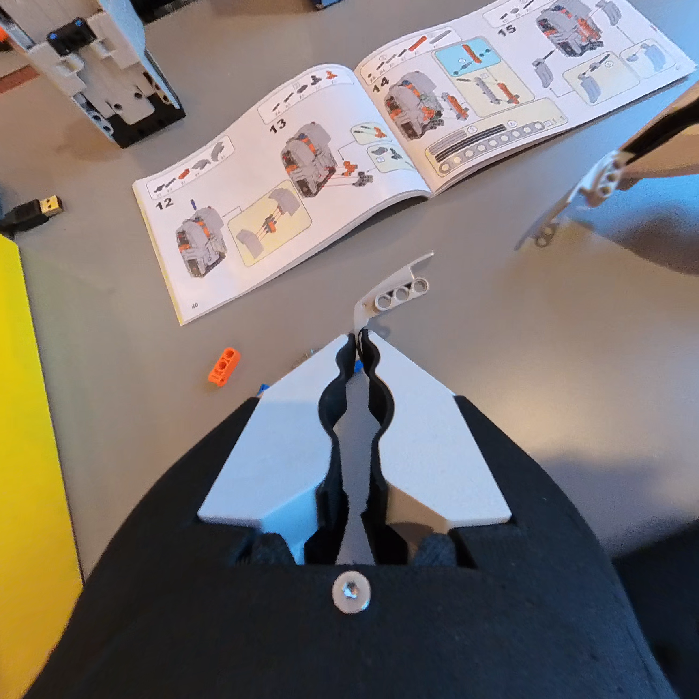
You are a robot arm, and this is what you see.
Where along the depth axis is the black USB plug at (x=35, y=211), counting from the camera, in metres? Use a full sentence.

The estimated depth of the black USB plug at (x=35, y=211) from the camera is 0.254 m.

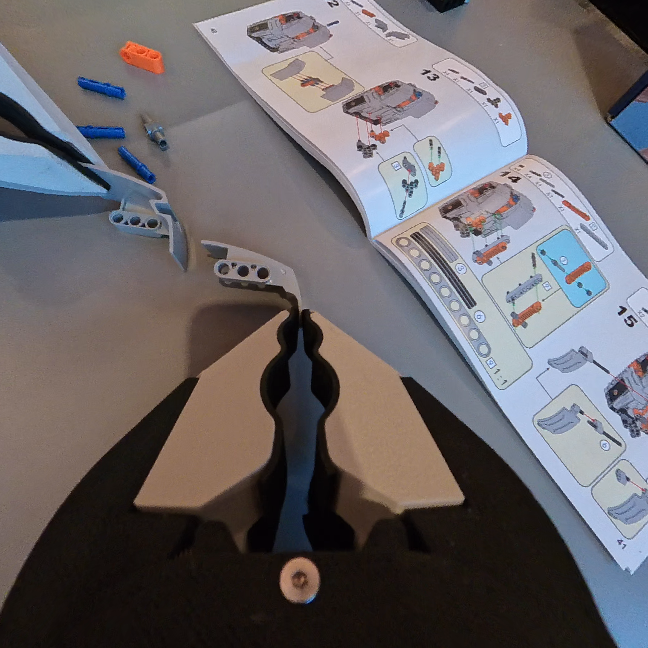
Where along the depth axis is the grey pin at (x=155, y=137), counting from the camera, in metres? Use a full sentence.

The estimated depth of the grey pin at (x=155, y=137) from the camera is 0.179 m.

